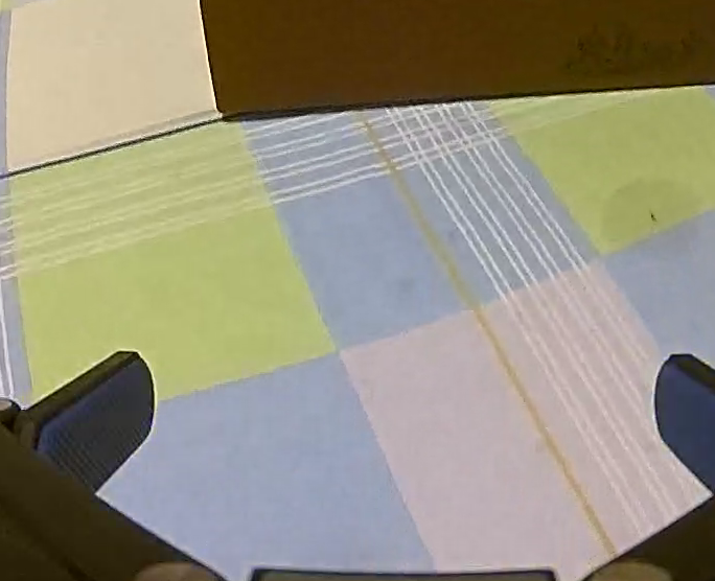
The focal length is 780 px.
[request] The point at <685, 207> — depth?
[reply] About 41.4cm from the camera.
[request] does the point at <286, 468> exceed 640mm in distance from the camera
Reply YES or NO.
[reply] NO
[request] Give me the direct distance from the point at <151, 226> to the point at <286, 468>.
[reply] Close to 15.8cm.
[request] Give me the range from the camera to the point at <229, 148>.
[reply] About 44.4cm from the camera.
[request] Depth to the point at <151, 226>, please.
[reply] That's 41.2cm.
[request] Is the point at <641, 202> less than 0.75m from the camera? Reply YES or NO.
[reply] YES
